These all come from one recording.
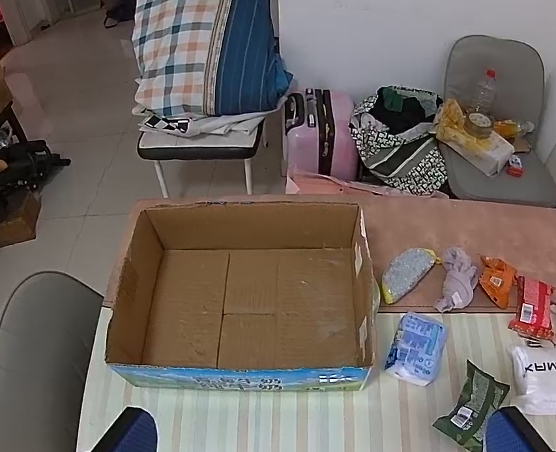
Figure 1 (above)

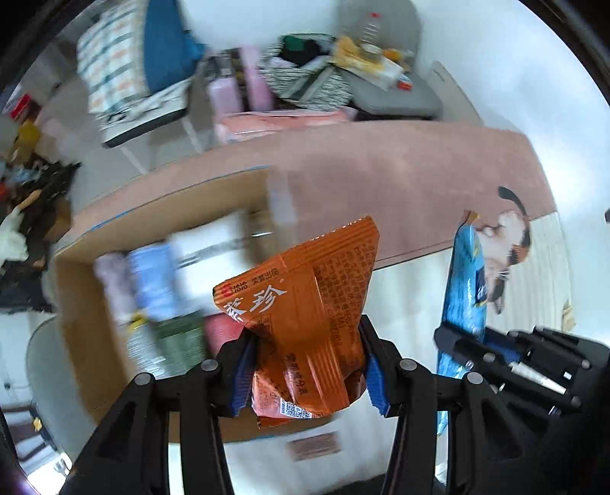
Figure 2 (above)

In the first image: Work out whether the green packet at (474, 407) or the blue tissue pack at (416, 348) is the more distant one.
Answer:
the blue tissue pack
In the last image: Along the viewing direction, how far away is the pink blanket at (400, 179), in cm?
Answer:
33.4 centimeters
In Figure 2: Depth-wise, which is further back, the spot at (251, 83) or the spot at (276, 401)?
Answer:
the spot at (251, 83)
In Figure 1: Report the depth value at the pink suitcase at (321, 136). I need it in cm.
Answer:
122.3 centimeters
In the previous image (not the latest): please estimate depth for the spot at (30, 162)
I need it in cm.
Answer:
166.0 centimeters
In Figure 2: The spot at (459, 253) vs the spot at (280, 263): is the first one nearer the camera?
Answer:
no
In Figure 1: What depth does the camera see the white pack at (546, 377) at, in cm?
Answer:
44.6 centimeters
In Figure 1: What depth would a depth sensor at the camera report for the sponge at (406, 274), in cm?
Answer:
59.4 centimeters
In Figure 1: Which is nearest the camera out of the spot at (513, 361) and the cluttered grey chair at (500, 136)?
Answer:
the spot at (513, 361)
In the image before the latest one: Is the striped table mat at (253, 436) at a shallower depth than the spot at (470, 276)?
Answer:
yes
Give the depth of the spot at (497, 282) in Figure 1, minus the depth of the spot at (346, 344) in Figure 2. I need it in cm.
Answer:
47.3 centimeters
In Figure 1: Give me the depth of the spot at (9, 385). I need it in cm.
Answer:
43.7 centimeters
